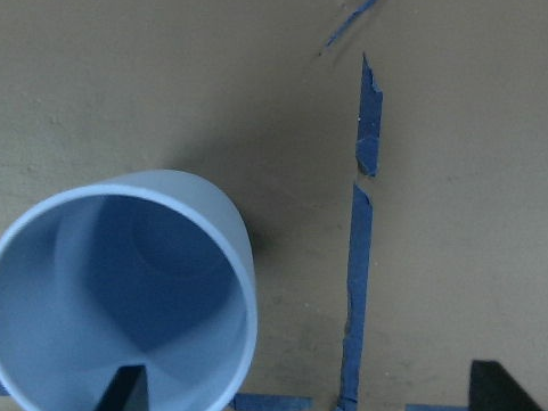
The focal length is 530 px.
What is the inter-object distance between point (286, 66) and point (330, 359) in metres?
0.142

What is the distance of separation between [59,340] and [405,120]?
0.545 ft

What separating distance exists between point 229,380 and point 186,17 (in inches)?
6.10

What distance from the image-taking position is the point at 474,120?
236mm

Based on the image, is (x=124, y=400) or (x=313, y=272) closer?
(x=124, y=400)

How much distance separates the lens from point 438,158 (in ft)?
0.788

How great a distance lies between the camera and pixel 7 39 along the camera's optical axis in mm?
231

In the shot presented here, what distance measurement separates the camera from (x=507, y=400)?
12.6 cm

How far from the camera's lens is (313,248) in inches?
9.84

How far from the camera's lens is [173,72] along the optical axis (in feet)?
0.766

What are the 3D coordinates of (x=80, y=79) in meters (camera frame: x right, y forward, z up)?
(-0.087, 0.235, 0.057)

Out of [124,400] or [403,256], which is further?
[403,256]

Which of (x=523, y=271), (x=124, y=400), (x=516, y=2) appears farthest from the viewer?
(x=523, y=271)

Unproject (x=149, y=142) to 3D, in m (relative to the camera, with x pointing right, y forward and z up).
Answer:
(-0.057, 0.241, 0.029)

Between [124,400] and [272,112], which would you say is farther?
[272,112]

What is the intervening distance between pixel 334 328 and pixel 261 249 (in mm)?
53

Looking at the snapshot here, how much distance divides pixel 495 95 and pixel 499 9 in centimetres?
3.7

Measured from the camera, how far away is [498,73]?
232mm

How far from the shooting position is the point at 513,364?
10.26 inches

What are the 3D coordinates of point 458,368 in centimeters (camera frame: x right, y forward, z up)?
(9.0, 26.1, -7.9)

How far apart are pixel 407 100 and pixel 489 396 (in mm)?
138

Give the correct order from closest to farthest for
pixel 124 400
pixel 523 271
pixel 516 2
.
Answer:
1. pixel 124 400
2. pixel 516 2
3. pixel 523 271

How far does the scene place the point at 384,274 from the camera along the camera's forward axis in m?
0.252
